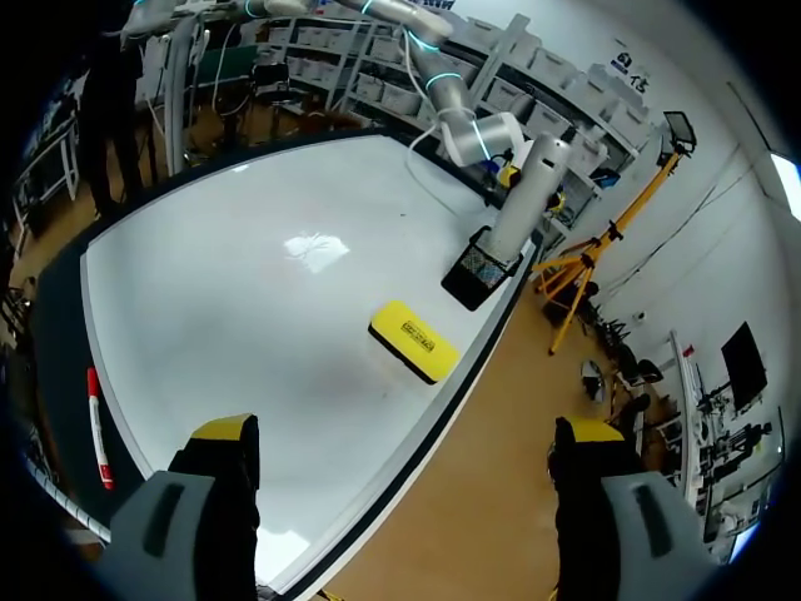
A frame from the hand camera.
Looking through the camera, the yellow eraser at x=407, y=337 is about 30.7 cm away.
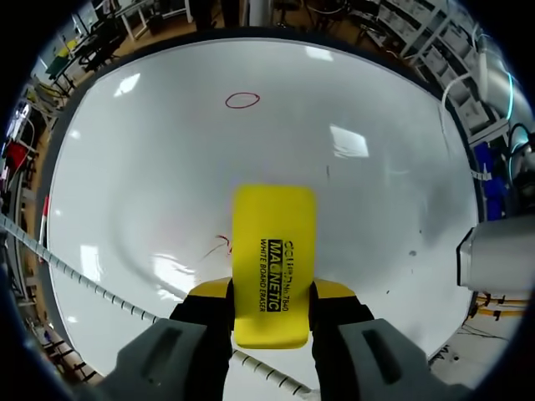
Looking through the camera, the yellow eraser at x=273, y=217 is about 9.6 cm away.
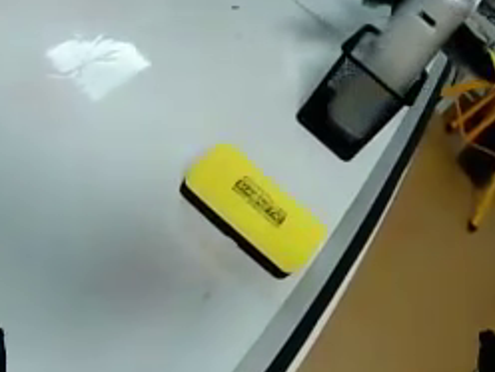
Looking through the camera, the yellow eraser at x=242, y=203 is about 30.7 cm away.
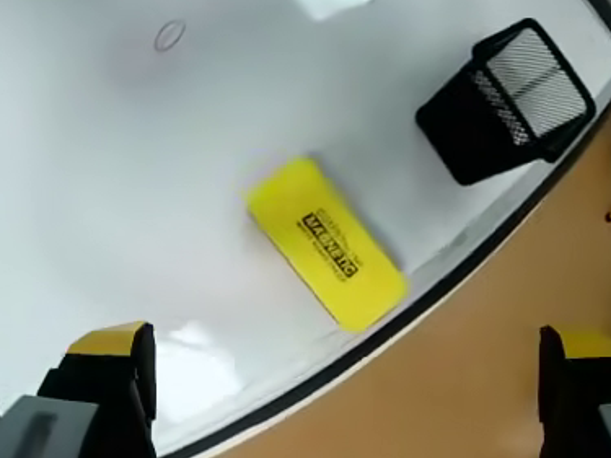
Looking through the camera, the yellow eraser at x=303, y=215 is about 20.3 cm away.
